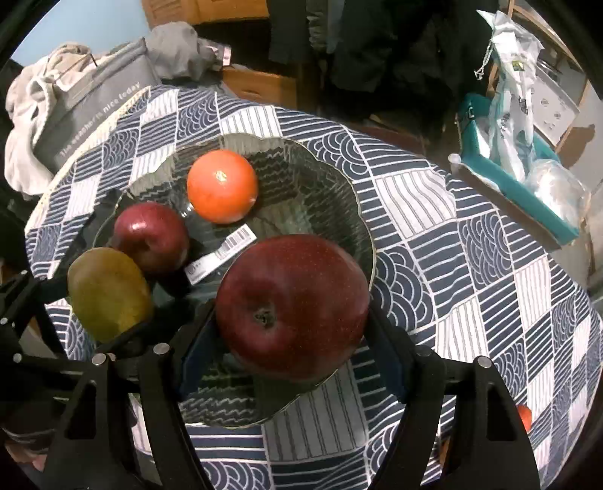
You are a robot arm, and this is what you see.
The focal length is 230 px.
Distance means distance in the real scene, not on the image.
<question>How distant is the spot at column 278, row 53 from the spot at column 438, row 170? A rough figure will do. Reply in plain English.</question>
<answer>Around 46 centimetres.</answer>
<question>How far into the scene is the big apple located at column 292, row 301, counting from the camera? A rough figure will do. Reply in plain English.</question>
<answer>8 centimetres, roughly.</answer>
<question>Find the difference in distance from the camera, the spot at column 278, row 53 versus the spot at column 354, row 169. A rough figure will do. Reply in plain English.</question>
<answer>19 centimetres farther.</answer>
